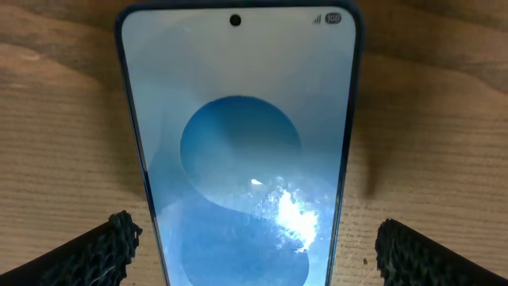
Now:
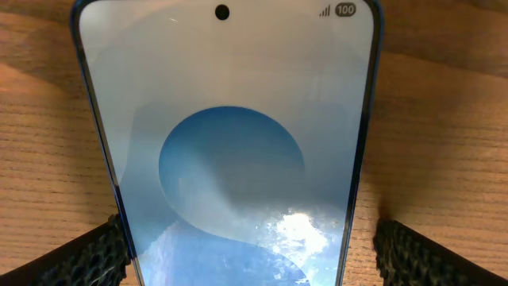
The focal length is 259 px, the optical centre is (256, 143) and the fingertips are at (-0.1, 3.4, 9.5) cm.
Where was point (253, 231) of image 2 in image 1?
[258, 204]
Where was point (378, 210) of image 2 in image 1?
[365, 188]
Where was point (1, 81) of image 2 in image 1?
[52, 75]
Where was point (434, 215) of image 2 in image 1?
[415, 194]
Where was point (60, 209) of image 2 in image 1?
[93, 186]
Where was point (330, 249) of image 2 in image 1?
[324, 219]
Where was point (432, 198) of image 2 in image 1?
[412, 178]
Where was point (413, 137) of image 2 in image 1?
[394, 124]
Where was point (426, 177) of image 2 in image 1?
[406, 159]
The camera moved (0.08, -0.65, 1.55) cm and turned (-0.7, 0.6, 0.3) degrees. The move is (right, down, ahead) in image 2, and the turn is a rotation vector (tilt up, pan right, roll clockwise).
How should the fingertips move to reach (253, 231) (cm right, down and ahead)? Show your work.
Same point in image 1: (258, 204)
Lens distortion: small
Without the rotation = (258, 204) rotated by (0.7, -0.6, -0.3) degrees = (256, 201)
Disparity in y = 201 - 231 = -30 px
Pixels from centre = 201 - 143 = 58 px
Depth = (focal length * move down - pixels from centre * move ahead) / disparity = (259 * (-0.65) - 58 * 1.55) / (-30) = (-168.35 - 89.9) / (-30) = -258.25 / (-30) = 8.6 cm
Right of the camera = (x - centre x) * depth / focal length = (253 - 256) * 8.6 / 259 = -0.1 cm
Down from the camera = (y - centre y) * depth / focal length = (231 - 143) * 8.6 / 259 = 2.9 cm
Offset = (right, down, depth) - fingertips = (-0.1, 2.9, 8.6) - (-0.1, 3.4, 9.5) = (0.0, -0.5, -0.9) cm
Between the fingers? yes
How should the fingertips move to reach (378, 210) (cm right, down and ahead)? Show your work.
Same point in image 1: (365, 188)
Lens distortion: small
Without the rotation = (365, 188) rotated by (0.7, -0.6, -0.3) degrees = (362, 184)
Disparity in y = 184 - 210 = -26 px
Pixels from centre = 184 - 143 = 41 px
Depth = (focal length * move down - pixels from centre * move ahead) / disparity = (259 * (-0.65) - 41 * 1.55) / (-26) = (-168.35 - 63.55) / (-26) = -231.9 / (-26) = 8.9 cm
Right of the camera = (x - centre x) * depth / focal length = (378 - 256) * 8.9 / 259 = 4.2 cm
Down from the camera = (y - centre y) * depth / focal length = (210 - 143) * 8.9 / 259 = 2.3 cm
Offset = (right, down, depth) - fingertips = (4.2, 2.3, 8.9) - (-0.1, 3.4, 9.5) = (4.3, -1.1, -0.6) cm
Between the fingers? maybe
